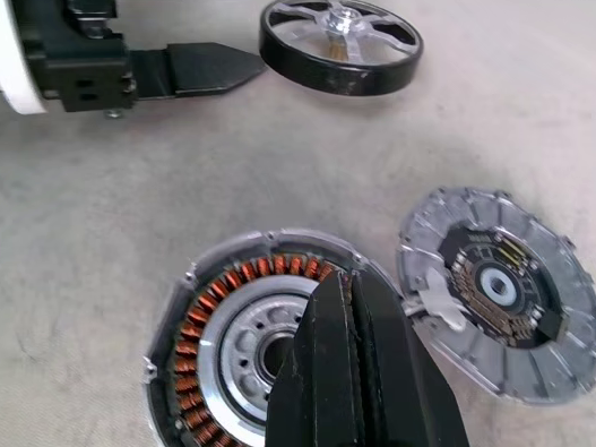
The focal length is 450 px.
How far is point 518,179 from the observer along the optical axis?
0.698 feet

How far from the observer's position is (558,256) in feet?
0.597

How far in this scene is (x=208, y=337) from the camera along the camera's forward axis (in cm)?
14.4

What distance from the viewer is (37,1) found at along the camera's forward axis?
5.93 inches

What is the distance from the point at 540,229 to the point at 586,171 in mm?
59

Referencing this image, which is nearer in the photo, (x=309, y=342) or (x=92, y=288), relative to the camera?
(x=309, y=342)

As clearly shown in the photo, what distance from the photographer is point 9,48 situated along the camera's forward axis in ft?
0.497

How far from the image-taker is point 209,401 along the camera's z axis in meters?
0.136

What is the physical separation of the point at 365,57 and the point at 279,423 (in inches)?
8.72

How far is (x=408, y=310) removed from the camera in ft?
0.480

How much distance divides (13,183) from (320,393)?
18.8 cm

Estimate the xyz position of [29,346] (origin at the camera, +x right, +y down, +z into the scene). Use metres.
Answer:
(-0.098, 0.045, 0.162)

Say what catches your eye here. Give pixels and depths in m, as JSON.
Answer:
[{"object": "spoked rotor", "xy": [342, 42], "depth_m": 0.241}, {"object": "motor housing", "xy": [236, 358], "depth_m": 0.142}, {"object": "lid", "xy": [502, 292], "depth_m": 0.169}]

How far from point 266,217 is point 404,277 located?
0.222 feet

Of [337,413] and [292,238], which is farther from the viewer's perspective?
[292,238]

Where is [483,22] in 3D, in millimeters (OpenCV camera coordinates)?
(114, -124, 273)

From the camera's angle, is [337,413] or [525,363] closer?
[337,413]

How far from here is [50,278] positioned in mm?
175
